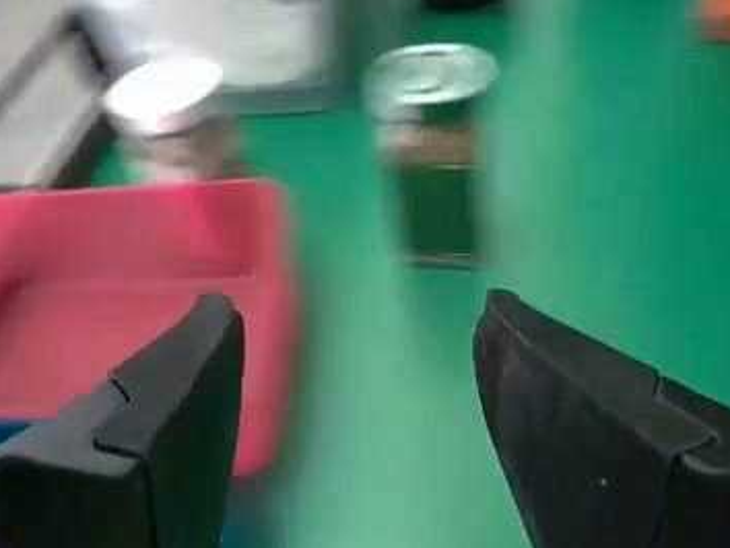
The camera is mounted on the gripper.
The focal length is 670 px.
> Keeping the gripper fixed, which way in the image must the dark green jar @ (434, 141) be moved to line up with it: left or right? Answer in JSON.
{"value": "left"}
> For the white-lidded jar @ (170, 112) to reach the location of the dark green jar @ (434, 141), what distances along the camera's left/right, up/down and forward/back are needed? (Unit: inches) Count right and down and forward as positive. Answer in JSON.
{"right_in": 4.6, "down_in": 0.6, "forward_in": -0.8}
